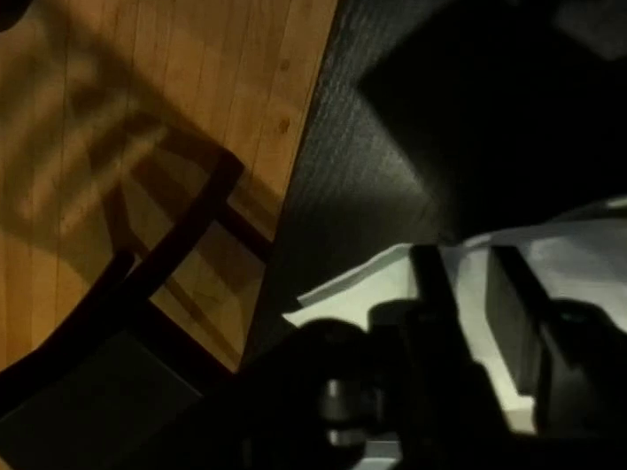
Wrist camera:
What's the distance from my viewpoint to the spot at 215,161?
about 48.0 inches
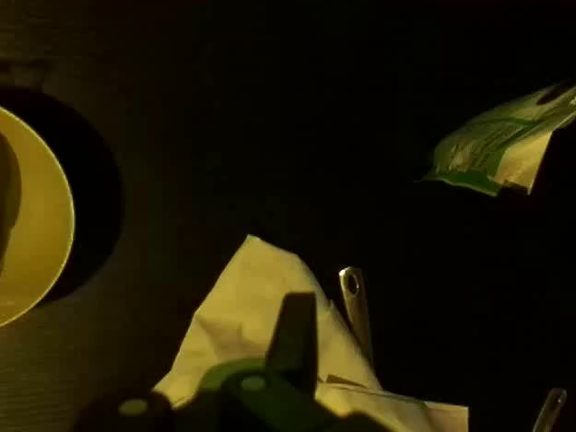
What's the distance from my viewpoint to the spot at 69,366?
about 21.9 inches
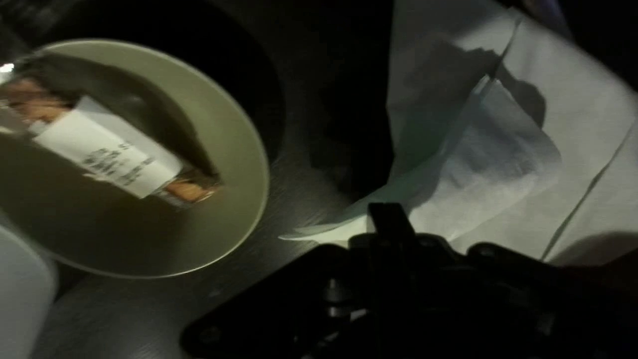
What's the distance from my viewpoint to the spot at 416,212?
about 7.7 inches
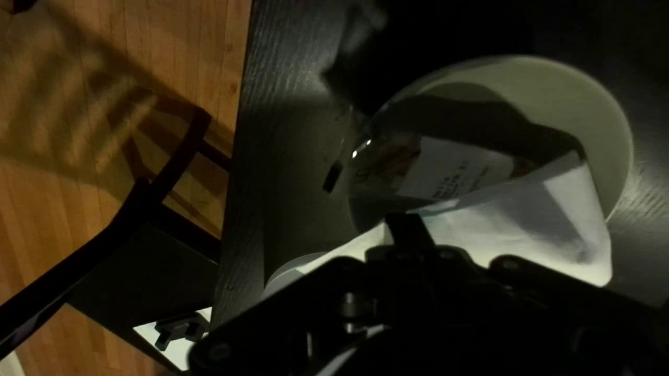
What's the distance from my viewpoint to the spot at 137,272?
about 33.8 inches
